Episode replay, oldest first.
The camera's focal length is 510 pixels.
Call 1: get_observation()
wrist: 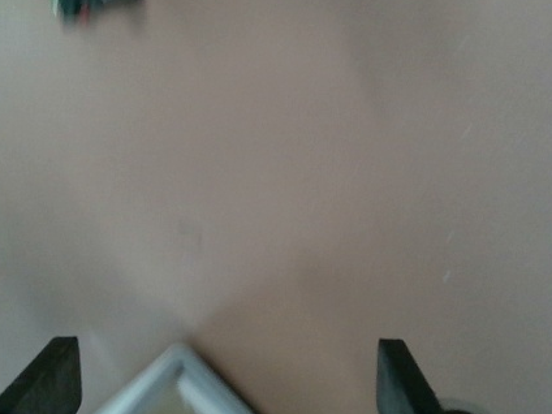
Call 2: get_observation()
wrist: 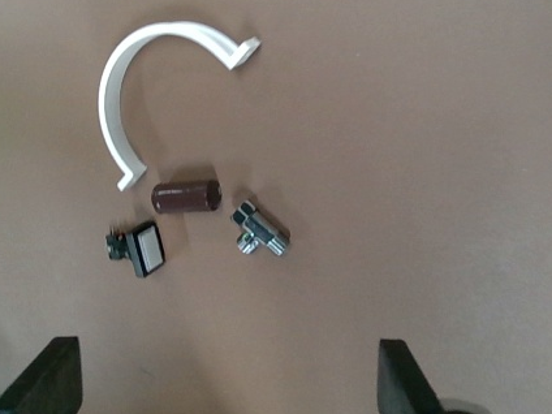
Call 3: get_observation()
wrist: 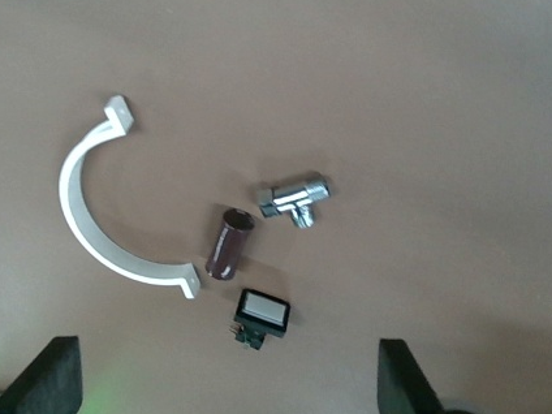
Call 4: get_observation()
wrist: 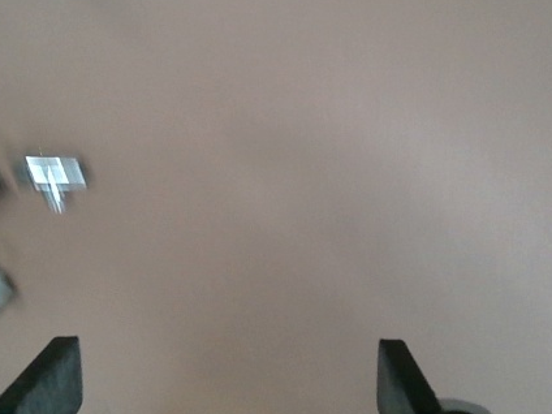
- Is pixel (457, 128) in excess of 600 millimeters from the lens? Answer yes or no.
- no
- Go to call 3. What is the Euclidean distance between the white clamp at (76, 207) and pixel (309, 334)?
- 258 millimeters
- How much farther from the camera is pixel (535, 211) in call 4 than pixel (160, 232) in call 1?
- 117 millimeters
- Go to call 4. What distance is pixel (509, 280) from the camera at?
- 519 millimeters
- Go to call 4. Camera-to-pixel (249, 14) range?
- 408 millimeters
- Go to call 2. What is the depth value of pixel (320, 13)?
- 393 millimeters
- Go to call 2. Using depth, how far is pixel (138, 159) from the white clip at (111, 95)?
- 68 millimeters
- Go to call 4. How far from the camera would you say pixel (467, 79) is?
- 441 millimeters
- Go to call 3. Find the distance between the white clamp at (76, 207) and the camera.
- 456 millimeters
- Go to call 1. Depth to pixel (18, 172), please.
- 422 millimeters
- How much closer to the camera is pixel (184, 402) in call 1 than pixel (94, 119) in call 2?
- 107 millimeters
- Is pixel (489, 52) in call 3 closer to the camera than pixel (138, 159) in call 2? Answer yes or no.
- yes
